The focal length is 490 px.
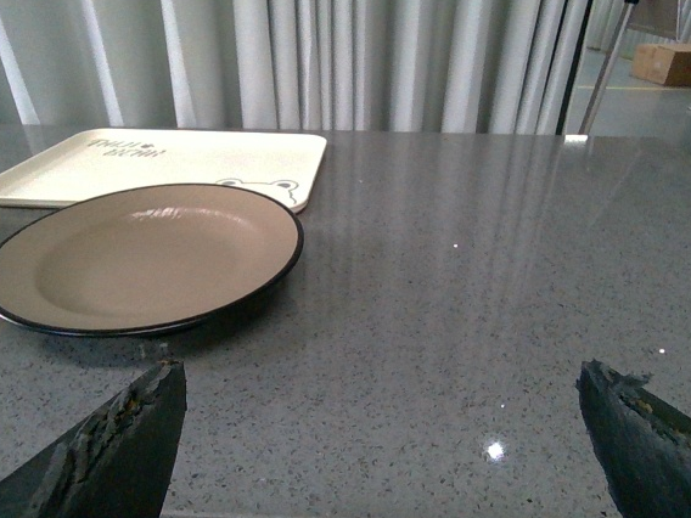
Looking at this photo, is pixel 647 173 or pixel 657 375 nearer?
pixel 657 375

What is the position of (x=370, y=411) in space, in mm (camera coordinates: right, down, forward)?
(14, 88, 279)

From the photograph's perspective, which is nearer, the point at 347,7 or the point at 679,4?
the point at 347,7

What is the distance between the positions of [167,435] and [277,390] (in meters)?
0.209

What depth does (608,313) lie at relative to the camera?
369mm

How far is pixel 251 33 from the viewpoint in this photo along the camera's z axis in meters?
0.706

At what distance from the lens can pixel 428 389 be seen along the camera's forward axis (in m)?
0.295

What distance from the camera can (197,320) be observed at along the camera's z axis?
0.915 ft

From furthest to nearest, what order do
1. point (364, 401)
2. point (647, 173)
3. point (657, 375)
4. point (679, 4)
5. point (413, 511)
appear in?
point (679, 4), point (647, 173), point (657, 375), point (364, 401), point (413, 511)

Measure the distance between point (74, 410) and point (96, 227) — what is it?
0.181m

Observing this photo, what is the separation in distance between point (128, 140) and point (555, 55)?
0.658 m

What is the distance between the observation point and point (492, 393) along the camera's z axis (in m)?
0.294

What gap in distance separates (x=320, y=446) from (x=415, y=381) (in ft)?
0.252

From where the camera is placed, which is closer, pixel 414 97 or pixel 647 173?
pixel 647 173

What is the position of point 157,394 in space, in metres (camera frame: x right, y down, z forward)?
(-0.033, 0.024, 0.083)

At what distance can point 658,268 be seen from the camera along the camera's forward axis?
427 millimetres

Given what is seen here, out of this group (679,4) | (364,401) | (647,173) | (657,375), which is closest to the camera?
(364,401)

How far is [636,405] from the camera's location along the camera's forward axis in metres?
0.085

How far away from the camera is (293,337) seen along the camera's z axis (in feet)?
1.108

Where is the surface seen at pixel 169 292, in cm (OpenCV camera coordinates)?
(-12.8, 2.4, 34.9)

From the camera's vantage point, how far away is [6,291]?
0.302 m

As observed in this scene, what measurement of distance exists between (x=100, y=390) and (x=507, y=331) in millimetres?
273

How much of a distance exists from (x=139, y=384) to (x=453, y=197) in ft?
1.689
